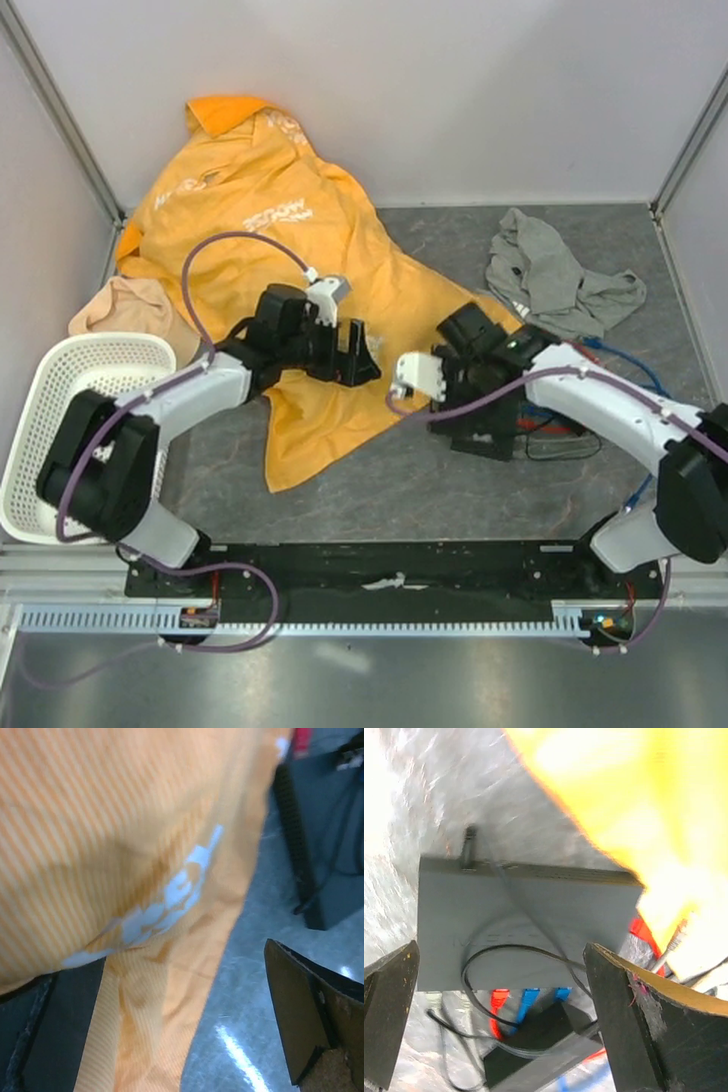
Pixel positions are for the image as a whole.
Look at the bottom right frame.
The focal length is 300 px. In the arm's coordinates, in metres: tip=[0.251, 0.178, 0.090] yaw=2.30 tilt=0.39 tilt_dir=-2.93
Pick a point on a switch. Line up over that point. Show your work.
Switch: at (521, 927)
Going straight down, the gripper lands at: (485, 903)
Gap right in the image ≈ 0.025 m
Gap up in the image ≈ -0.023 m
Image right, in the arm's axes = (cos(yaw), sin(yaw)) = (cos(2.30), sin(2.30)) = (-0.666, 0.746)
Image up, in the arm's axes = (-sin(yaw), cos(yaw)) = (-0.746, -0.666)
Move = gap right * image right + gap up * image up = 0.025 * (-0.666, 0.746) + (-0.023) * (-0.746, -0.666) = (0.001, 0.034) m
Target = tip + move = (0.251, 0.178) + (0.001, 0.034) = (0.252, 0.212) m
Distance to move = sqrt(0.001^2 + 0.034^2) = 0.034 m
Lined up already (within 0.02 m)? 0.034 >= 0.02, so no
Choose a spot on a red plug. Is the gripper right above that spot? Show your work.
Red plug: at (500, 998)
Going straight down, the gripper lands at: (485, 903)
Gap right in the image ≈ 0.012 m
Gap up in the image ≈ -0.106 m
Image right, in the arm's axes = (cos(yaw), sin(yaw)) = (cos(2.30), sin(2.30)) = (-0.666, 0.746)
Image up, in the arm's axes = (-sin(yaw), cos(yaw)) = (-0.746, -0.666)
Move = gap right * image right + gap up * image up = 0.012 * (-0.666, 0.746) + (-0.106) * (-0.746, -0.666) = (0.071, 0.080) m
Target = tip + move = (0.251, 0.178) + (0.071, 0.080) = (0.322, 0.258) m
Distance to move = sqrt(0.071^2 + 0.080^2) = 0.107 m
Lined up (within 0.02 m)? 0.107 >= 0.02, so no
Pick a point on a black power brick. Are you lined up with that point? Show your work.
Black power brick: at (545, 1050)
Going straight down, the gripper lands at: (485, 903)
Gap right in the image ≈ 0.044 m
Gap up in the image ≈ -0.141 m
Image right, in the arm's axes = (cos(yaw), sin(yaw)) = (cos(2.30), sin(2.30)) = (-0.666, 0.746)
Image up, in the arm's axes = (-sin(yaw), cos(yaw)) = (-0.746, -0.666)
Move = gap right * image right + gap up * image up = 0.044 * (-0.666, 0.746) + (-0.141) * (-0.746, -0.666) = (0.076, 0.127) m
Target = tip + move = (0.251, 0.178) + (0.076, 0.127) = (0.327, 0.305) m
Distance to move = sqrt(0.076^2 + 0.127^2) = 0.148 m
Lined up (within 0.02 m)? 0.148 >= 0.02, so no
